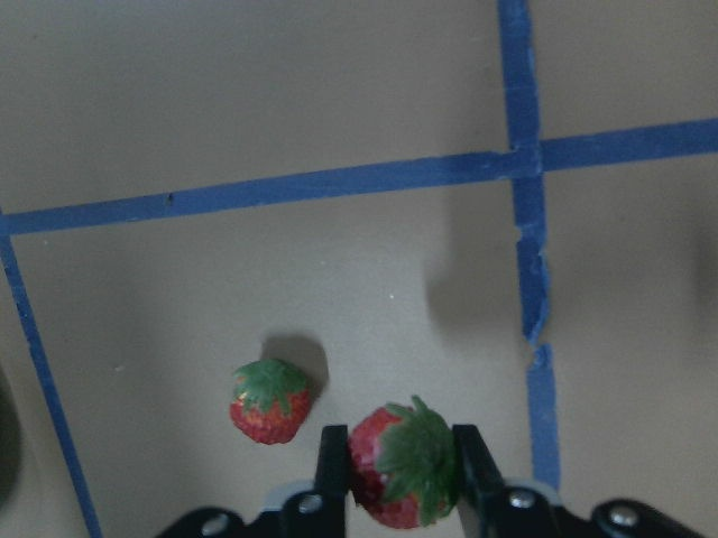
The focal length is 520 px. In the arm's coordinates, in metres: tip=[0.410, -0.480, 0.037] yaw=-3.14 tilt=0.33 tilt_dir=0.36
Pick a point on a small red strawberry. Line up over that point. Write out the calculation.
Small red strawberry: at (270, 406)
Going straight down, the gripper lands at: (400, 458)
Error right in the image ≈ -0.055 m
Error up in the image ≈ 0.000 m
Image right, in the arm's axes = (cos(yaw), sin(yaw)) = (cos(-3.14), sin(-3.14)) = (-1.000, -0.002)
Image up, in the arm's axes = (-sin(yaw), cos(yaw)) = (0.002, -1.000)
Move = error right × image right + error up × image up = -0.055 × (-1.000, -0.002) + 0.000 × (0.002, -1.000) = (0.055, 0.000) m
New position = tip + move = (0.410, -0.480) + (0.055, 0.000) = (0.465, -0.480) m
Distance to move = √(0.055² + 0.000²) = 0.055 m
Lined up to begin with (within 0.02 m)? 0.055 ≥ 0.02, so no
